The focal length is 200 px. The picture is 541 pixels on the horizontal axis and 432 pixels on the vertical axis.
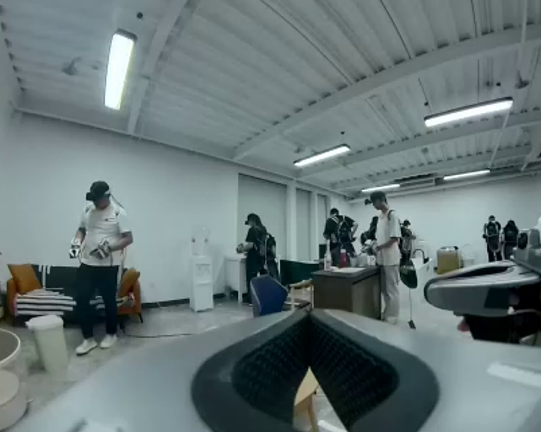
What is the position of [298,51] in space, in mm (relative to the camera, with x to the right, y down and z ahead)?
(214, -1663, 1707)

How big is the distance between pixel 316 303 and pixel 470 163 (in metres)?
4.934

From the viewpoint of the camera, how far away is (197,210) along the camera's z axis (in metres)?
3.833

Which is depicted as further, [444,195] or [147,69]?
[444,195]

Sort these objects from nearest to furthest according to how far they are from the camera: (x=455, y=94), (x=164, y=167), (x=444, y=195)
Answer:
1. (x=455, y=94)
2. (x=164, y=167)
3. (x=444, y=195)

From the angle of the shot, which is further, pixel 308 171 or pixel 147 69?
pixel 308 171

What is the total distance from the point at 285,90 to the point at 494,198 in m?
5.493

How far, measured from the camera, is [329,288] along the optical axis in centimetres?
195.7

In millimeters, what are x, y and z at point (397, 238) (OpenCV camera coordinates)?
(1476, 279, 2070)

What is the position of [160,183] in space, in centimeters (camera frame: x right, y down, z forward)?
(-191.5, -54.7, 341.7)

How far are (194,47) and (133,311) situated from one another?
10.291ft

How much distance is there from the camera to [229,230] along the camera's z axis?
4.237 meters

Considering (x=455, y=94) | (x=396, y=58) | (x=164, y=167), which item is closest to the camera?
(x=396, y=58)

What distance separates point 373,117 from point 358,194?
2763 millimetres

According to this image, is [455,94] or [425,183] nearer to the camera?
[455,94]

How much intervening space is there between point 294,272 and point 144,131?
12.881 ft

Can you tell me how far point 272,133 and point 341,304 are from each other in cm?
270.0

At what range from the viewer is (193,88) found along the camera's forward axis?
2.320 metres

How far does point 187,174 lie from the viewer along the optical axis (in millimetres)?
3744

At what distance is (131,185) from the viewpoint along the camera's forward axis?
309.0 cm

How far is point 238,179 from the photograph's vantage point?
15.016 feet

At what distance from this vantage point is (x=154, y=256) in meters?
3.262

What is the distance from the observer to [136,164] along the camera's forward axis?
10.332 feet
